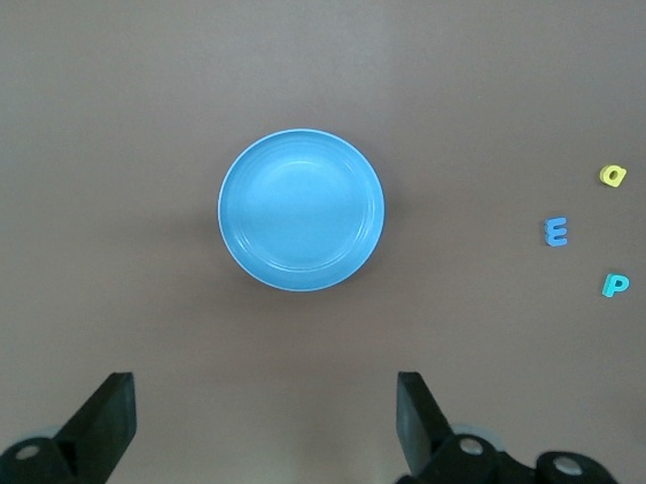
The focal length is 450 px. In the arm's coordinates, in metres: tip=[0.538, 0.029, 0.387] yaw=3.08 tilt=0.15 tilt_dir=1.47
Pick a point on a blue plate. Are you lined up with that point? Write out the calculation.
Blue plate: pixel (300, 203)
Spot straight below the gripper: (288, 188)
Offset right in the picture ≈ 0.014 m
Offset up in the picture ≈ -0.018 m
Picture right, in the arm's axes = (cos(yaw), sin(yaw)) = (cos(3.08), sin(3.08)) = (-0.998, 0.062)
Picture up, in the arm's axes = (-sin(yaw), cos(yaw)) = (-0.062, -0.998)
Move = offset right × picture right + offset up × picture up = 0.014 × (-0.998, 0.062) + (-0.018) × (-0.062, -0.998) = (-0.013, 0.019) m
Target = tip + move = (0.538, 0.029) + (-0.013, 0.019) = (0.525, 0.048) m
Distance to move = √((-0.013)² + 0.019²) = 0.023 m
Lined up (within 0.02 m)? 0.023 ≥ 0.02, so no
